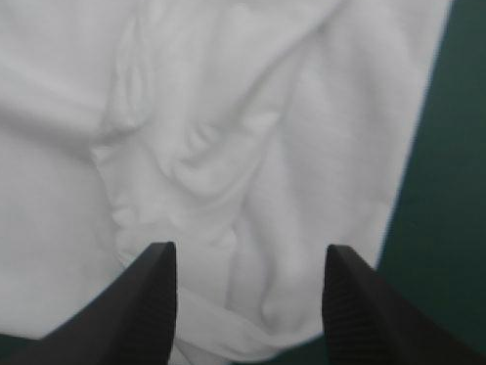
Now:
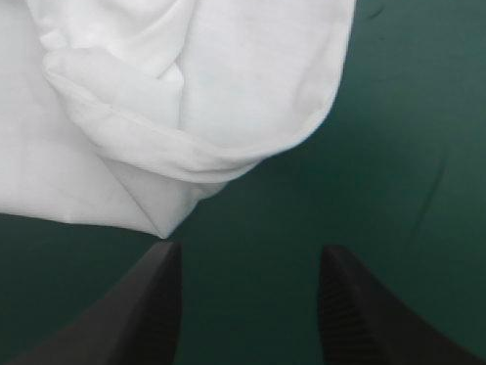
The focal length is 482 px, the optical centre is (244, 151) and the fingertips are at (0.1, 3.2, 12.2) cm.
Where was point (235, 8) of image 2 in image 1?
[286, 180]
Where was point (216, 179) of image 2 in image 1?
[258, 358]
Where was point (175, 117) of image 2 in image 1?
[226, 284]
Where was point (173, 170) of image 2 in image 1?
[222, 350]
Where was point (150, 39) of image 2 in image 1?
[210, 212]
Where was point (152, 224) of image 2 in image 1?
out of view
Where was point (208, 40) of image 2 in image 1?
[261, 206]
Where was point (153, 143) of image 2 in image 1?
[208, 325]
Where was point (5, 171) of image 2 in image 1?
[66, 307]
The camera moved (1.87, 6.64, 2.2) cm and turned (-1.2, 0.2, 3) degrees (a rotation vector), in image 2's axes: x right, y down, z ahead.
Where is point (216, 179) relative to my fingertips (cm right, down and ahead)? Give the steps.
Match in image 1: (258, 358)
Lens distortion: small
With the camera's turn undone = (258, 358) rotated by (1.2, -0.2, -3) degrees = (267, 345)
Disparity in y = 345 - 179 = 166 px
Pixels from centre = 345 - 151 = 194 px
Depth = (focal length * move down - pixels from centre * move ahead) / disparity = (482 * 6.64 - 194 * 2.2) / 166 = (3200.48 - 426.8) / 166 = 2773.68 / 166 = 16.7 cm
Right of the camera = (x - centre x) * depth / focal length = (216 - 244) * 16.7 / 482 = -1.0 cm
Down from the camera = (y - centre y) * depth / focal length = (179 - 151) * 16.7 / 482 = 1.0 cm
Offset = (right, down, depth) - fingertips = (-1.0, 1.0, 16.7) - (0.1, 3.2, 12.2) = (-1.1, -2.2, 4.5) cm
Between the fingers? no
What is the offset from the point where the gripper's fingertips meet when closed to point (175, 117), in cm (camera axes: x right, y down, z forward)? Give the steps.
Match in image 1: (226, 284)
Lens distortion: small
With the camera's turn undone = (226, 284) rotated by (1.2, -0.2, -3) degrees = (231, 274)
Disparity in y = 274 - 117 = 157 px
Pixels from centre = 274 - 151 = 123 px
Depth = (focal length * move down - pixels from centre * move ahead) / disparity = (482 * 6.64 - 123 * 2.2) / 157 = (3200.48 - 270.6) / 157 = 2929.88 / 157 = 18.7 cm
Right of the camera = (x - centre x) * depth / focal length = (175 - 244) * 18.7 / 482 = -2.7 cm
Down from the camera = (y - centre y) * depth / focal length = (117 - 151) * 18.7 / 482 = -1.3 cm
Offset = (right, down, depth) - fingertips = (-2.7, -1.3, 18.7) - (0.1, 3.2, 12.2) = (-2.8, -4.5, 6.5) cm
Between the fingers? no
